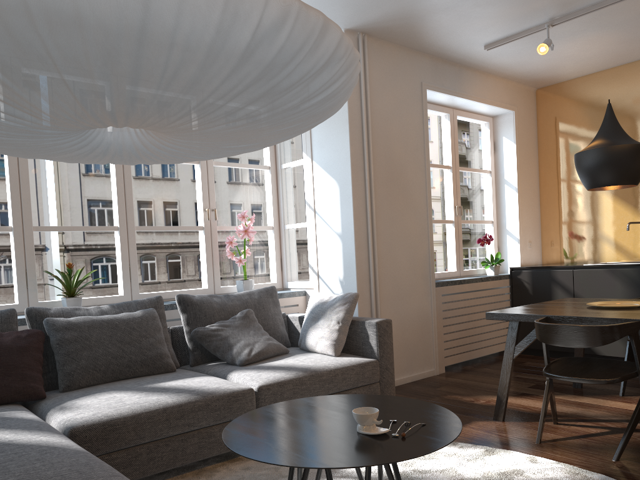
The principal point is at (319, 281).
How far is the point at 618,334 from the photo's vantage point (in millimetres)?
2722

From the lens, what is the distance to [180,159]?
196 centimetres

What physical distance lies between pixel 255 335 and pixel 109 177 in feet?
170

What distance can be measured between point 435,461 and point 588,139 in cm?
425

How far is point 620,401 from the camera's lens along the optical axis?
12.3 ft

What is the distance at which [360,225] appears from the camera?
14.0ft

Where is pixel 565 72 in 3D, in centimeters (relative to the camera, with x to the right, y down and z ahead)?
(243, -207, 547)

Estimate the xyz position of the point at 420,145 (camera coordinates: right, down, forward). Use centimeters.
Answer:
(87, -117, 475)

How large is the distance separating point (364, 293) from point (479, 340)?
1.67 metres

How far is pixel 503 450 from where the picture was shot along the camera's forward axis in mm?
2920

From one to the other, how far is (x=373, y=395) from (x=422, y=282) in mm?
2512

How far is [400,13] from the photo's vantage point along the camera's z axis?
3.94 meters

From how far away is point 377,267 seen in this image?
14.2ft

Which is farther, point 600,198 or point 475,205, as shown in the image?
point 475,205

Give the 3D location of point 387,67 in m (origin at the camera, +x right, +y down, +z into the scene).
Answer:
(0.54, -1.74, 4.48)

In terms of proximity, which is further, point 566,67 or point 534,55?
point 566,67

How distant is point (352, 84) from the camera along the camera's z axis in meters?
1.65

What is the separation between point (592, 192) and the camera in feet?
18.5

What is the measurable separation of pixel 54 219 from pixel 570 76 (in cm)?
2515

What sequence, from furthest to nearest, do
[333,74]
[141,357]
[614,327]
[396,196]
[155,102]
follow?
[396,196] > [141,357] > [614,327] > [333,74] > [155,102]

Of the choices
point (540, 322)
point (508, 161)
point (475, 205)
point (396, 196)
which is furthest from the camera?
point (475, 205)

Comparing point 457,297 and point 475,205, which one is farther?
point 475,205

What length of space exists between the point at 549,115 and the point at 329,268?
324 cm
